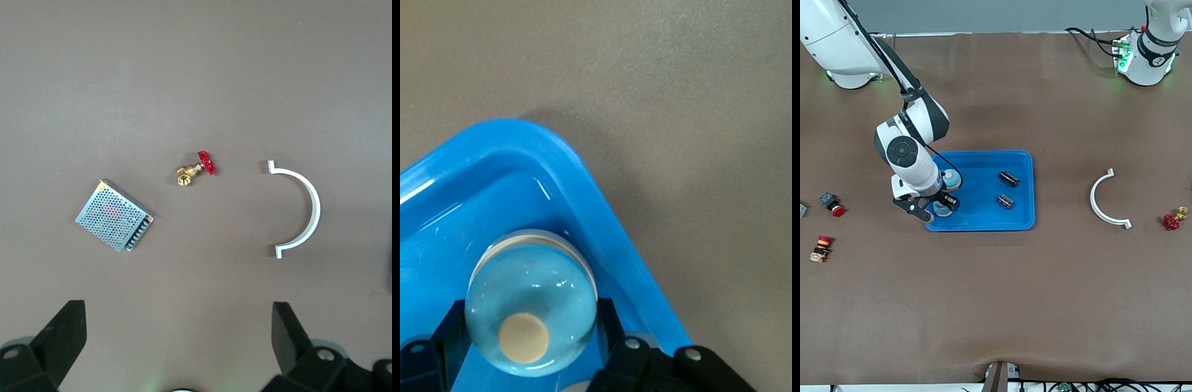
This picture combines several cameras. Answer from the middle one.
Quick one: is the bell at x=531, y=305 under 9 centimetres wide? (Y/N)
Y

